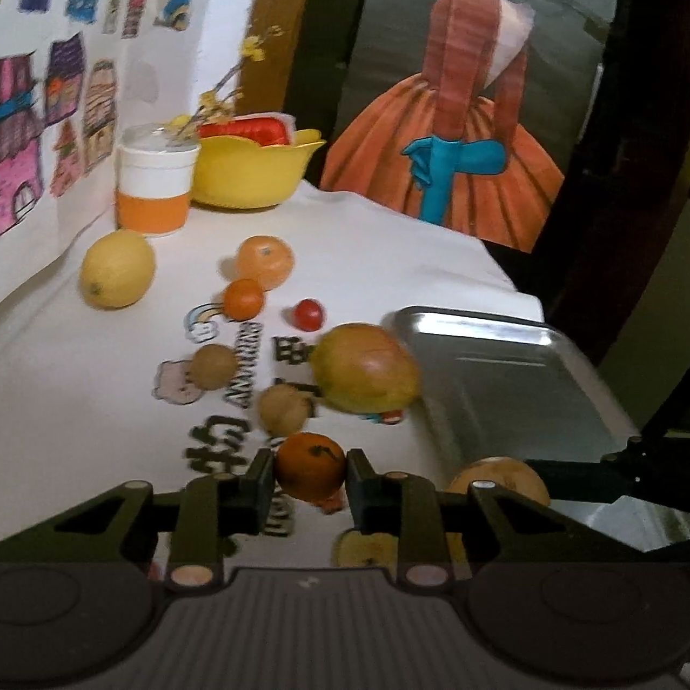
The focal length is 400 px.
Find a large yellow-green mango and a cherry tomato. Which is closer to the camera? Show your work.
Large yellow-green mango: pixel (364, 376), depth ≈ 21.6 cm
Cherry tomato: pixel (308, 314), depth ≈ 29.4 cm
Depths: 21.6 < 29.4
Closer: large yellow-green mango
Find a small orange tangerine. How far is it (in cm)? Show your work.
Location: (310, 466)
Endpoints: (307, 503), (312, 433)
Span in the image = √((312 - 307)² + (503 - 433)²) = 70 px
Real span ≈ 2.6 cm
Depth = focal length × real span / span in the image = 400 × 2.6 / 70 = 14.9 cm
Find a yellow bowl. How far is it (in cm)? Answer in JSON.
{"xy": [251, 171], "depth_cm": 40.8}
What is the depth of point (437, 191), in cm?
83.5
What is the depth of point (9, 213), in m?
0.184
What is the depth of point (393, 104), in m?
0.705
